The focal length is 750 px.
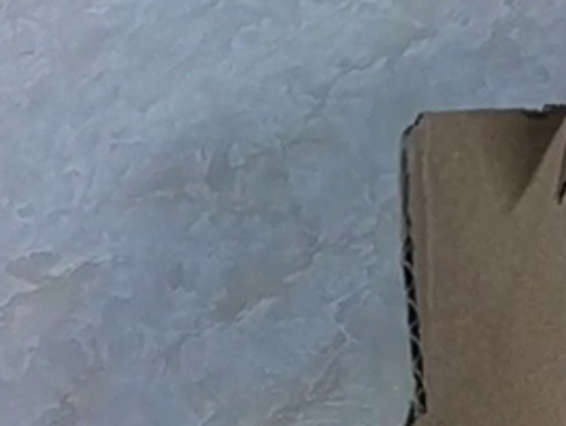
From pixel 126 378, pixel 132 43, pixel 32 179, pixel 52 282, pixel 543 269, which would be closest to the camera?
pixel 543 269

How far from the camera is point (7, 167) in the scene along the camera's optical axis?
1.215 ft

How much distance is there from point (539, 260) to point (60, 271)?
9.65 inches

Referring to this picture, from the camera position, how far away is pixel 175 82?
0.374 m

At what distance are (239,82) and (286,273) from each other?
0.350ft

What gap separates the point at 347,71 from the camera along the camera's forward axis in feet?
1.166

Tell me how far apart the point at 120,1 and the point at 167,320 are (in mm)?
198

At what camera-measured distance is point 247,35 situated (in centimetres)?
38.0

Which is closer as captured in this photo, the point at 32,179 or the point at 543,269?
the point at 543,269

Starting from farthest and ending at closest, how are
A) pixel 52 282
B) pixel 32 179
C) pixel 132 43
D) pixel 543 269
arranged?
pixel 132 43
pixel 32 179
pixel 52 282
pixel 543 269

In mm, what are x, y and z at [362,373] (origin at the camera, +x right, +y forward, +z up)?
(29, 283, -62)

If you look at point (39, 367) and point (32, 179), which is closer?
point (39, 367)

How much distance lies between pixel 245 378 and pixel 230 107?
0.437 ft

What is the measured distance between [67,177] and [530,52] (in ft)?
0.762

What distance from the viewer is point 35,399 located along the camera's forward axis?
306 mm

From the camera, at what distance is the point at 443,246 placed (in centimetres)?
12.4

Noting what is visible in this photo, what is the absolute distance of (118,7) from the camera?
16.14 inches

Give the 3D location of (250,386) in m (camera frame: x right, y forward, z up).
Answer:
(-0.014, 0.290, -0.068)

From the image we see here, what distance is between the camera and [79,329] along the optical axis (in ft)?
1.044

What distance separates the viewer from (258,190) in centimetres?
33.2

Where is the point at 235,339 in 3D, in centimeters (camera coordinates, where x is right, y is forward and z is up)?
(-2.0, 30.1, -5.1)

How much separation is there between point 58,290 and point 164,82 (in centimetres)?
11.8
